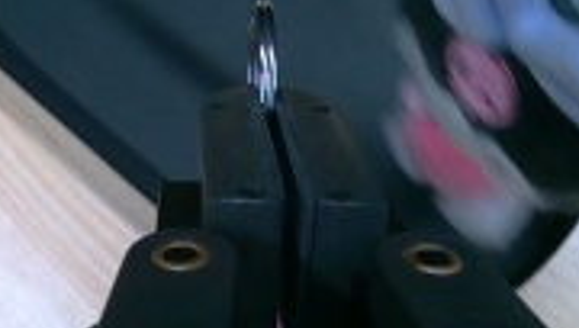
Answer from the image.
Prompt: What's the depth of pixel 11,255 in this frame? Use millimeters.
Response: 272 millimeters

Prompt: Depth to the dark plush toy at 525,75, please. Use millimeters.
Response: 147 millimeters

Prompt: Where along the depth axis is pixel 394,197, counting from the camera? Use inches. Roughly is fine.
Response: 11 inches

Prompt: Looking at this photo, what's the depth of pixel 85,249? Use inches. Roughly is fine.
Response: 11 inches

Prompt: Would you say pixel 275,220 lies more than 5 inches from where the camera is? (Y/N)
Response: N

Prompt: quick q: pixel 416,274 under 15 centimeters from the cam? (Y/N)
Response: Y

